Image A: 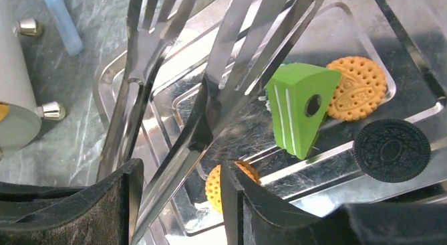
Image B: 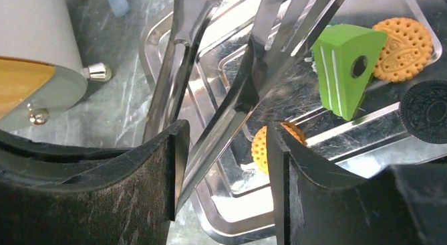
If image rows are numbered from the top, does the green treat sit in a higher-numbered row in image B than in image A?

no

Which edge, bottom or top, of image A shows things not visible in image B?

top

